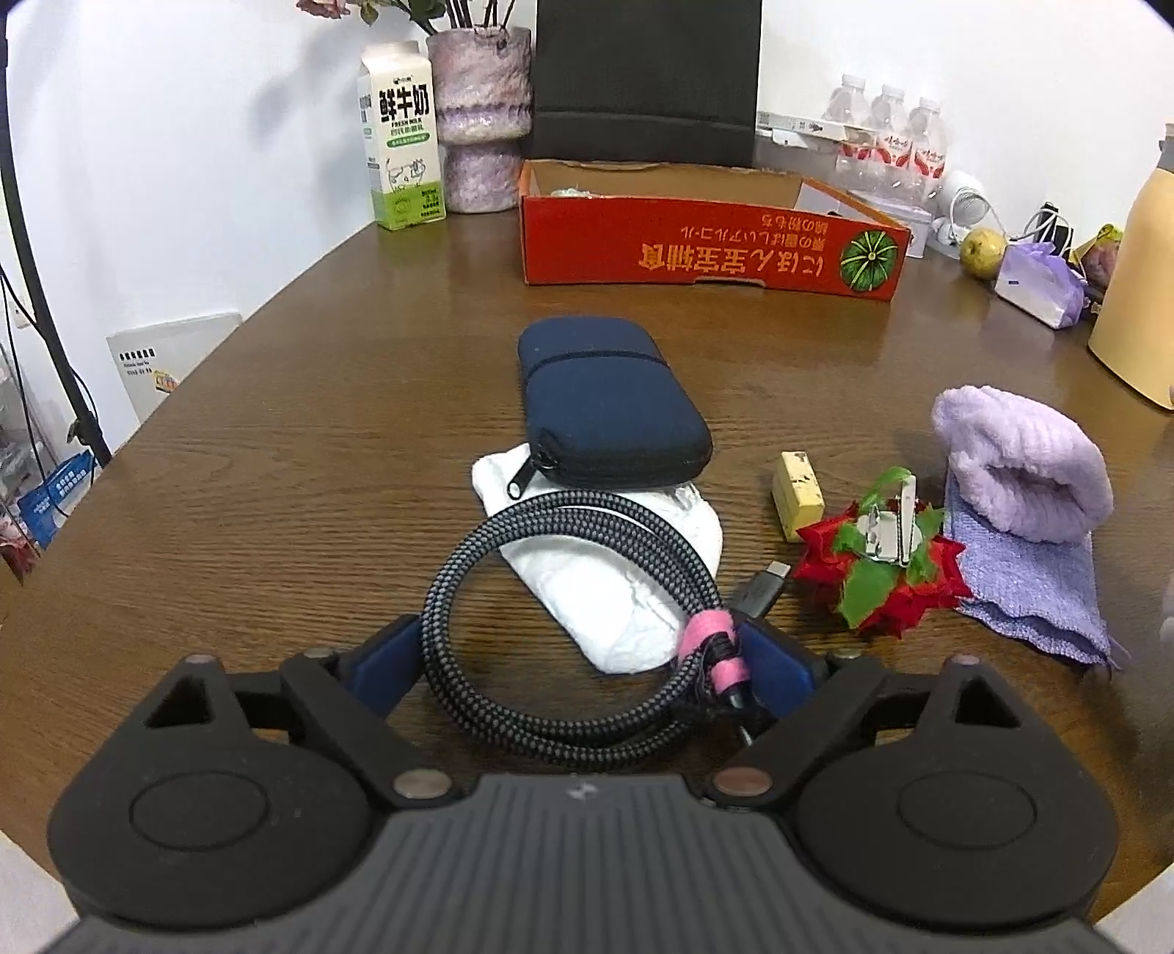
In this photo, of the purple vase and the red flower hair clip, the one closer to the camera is the red flower hair clip.
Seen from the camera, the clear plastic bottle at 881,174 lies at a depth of 56.4 centimetres.
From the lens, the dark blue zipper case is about 21.2 centimetres away.
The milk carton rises 21.7 centimetres from the tabletop.
